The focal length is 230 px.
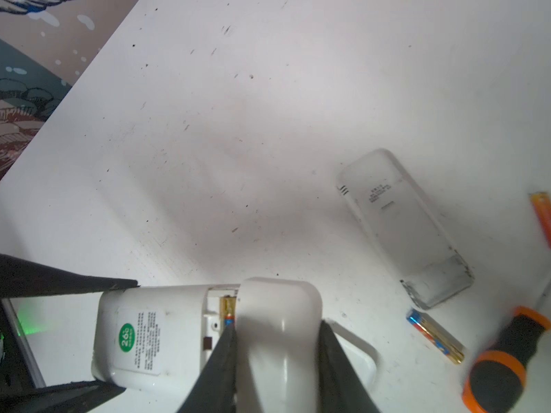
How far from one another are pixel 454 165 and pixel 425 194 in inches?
1.44

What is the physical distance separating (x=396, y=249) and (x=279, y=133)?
0.17m

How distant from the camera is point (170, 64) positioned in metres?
0.36

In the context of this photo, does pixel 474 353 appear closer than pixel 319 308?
No

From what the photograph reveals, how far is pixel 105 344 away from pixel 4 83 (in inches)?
20.97

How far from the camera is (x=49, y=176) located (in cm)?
38.3

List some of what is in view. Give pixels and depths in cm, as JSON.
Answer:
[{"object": "blue-and-gold battery", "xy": [435, 336], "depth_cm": 18.2}, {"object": "orange-and-black screwdriver", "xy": [507, 357], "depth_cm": 16.0}, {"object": "loose orange battery", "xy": [550, 221], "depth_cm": 17.7}, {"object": "white curved battery cover", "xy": [279, 310], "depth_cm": 8.6}, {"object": "remote", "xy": [148, 322], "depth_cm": 13.6}]

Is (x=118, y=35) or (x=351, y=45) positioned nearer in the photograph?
(x=351, y=45)

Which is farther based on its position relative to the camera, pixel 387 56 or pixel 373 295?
pixel 387 56

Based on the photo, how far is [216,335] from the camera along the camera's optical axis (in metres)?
0.12

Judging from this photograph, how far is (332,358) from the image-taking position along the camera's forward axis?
0.241ft

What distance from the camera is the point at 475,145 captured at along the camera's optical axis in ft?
0.69

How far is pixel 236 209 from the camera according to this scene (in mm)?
268

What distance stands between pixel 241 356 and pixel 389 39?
0.32 m

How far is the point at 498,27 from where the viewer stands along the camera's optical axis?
0.23 m

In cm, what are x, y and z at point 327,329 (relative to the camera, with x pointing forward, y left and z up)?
(8.8, -2.0, -4.3)

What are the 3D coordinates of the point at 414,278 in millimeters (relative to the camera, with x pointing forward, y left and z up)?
(189, -114, -55)

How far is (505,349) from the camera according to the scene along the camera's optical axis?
0.534 feet
